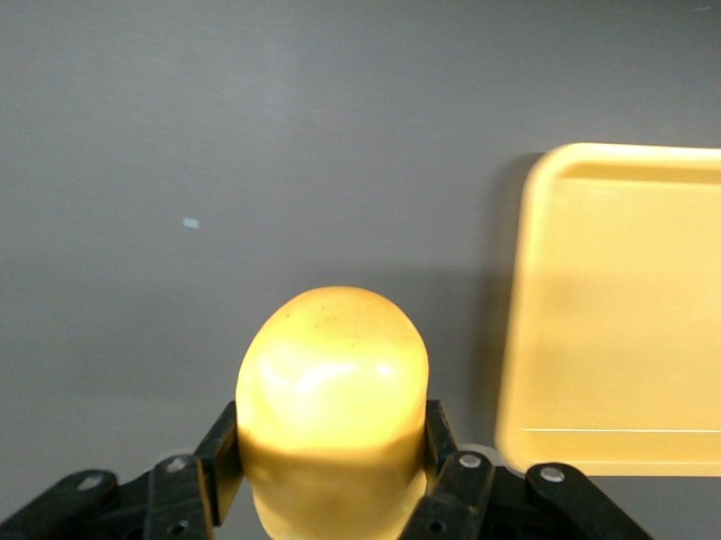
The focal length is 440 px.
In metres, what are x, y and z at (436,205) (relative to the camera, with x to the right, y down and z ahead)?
(0.056, -0.053, 0.335)

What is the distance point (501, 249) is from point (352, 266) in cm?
11.9

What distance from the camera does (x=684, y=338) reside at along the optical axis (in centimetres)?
36.6

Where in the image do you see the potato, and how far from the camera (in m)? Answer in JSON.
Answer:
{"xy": [335, 406], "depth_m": 0.133}

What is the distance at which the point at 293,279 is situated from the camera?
1.123 ft

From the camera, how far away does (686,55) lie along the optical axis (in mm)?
321

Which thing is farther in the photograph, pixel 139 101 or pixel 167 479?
pixel 139 101

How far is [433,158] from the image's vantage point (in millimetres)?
328

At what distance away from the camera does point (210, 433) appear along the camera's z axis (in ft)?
0.44

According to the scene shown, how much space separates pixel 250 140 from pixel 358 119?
81 mm

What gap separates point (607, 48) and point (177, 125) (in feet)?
1.05

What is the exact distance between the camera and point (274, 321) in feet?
0.49

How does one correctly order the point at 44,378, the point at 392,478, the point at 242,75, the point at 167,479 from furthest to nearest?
the point at 44,378, the point at 242,75, the point at 392,478, the point at 167,479

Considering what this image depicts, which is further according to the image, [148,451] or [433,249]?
[148,451]

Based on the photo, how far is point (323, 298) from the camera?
152mm

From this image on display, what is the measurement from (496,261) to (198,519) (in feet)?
0.98

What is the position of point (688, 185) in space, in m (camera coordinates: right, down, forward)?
(0.254, -0.070, 0.339)

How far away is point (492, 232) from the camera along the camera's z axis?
0.34 meters
